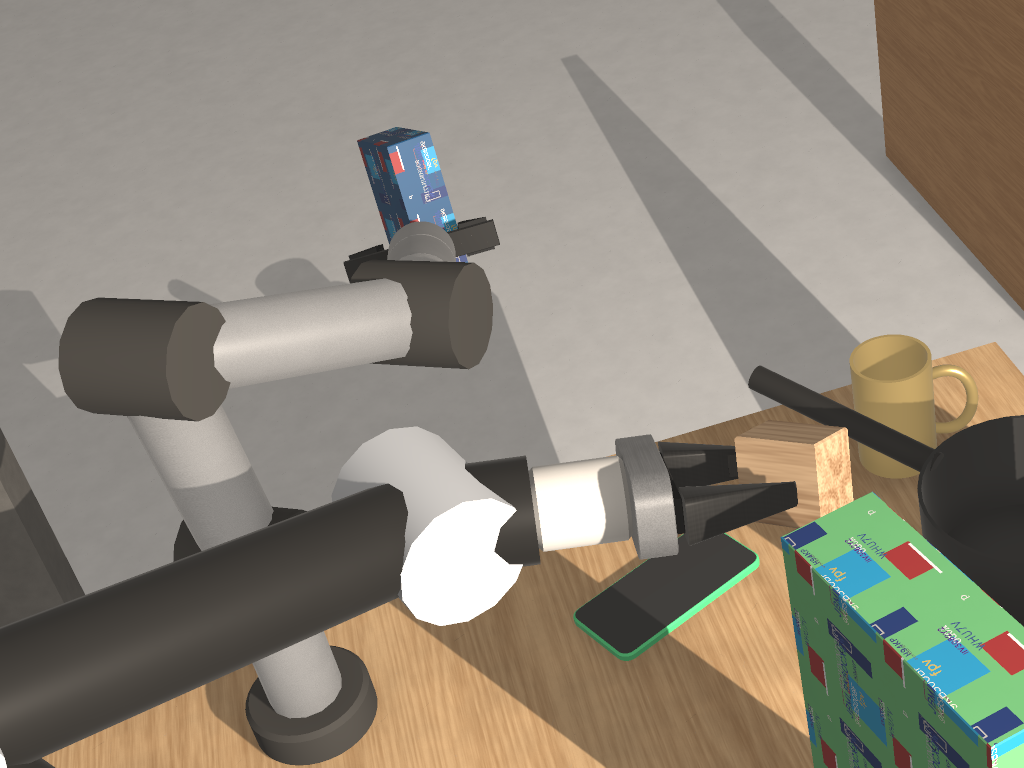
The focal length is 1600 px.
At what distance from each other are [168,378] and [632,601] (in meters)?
0.48

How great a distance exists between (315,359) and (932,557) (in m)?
0.45

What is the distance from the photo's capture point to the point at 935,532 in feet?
3.95

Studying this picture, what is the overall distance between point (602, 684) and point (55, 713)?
1.805 feet

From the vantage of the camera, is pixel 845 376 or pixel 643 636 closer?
pixel 643 636

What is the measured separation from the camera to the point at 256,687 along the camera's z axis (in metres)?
1.30

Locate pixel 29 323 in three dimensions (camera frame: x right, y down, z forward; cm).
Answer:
(-101.3, -12.7, 336.1)

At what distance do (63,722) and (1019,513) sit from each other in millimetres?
821

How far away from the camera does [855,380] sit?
1.36 m

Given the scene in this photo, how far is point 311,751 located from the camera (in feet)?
4.12

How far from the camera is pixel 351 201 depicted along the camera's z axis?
349.4cm

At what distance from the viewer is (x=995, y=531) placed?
131.2 centimetres

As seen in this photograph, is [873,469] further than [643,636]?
Yes

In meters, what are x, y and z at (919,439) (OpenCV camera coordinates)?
(0.349, 0.047, 1.370)

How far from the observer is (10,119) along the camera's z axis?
4240mm

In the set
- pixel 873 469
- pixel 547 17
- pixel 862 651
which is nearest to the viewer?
pixel 862 651

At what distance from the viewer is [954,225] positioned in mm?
2908

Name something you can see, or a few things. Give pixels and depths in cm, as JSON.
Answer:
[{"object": "block", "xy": [800, 464], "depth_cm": 102.8}, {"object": "mug", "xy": [902, 396], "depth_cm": 133.8}]
